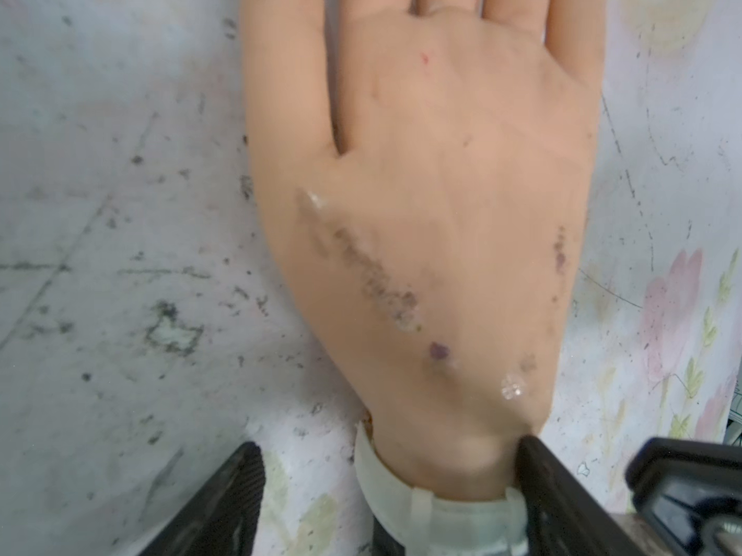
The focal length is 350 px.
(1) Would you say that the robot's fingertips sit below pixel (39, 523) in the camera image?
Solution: Nope
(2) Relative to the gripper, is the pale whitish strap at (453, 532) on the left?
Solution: Nope
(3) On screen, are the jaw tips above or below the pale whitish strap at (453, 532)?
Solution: Above
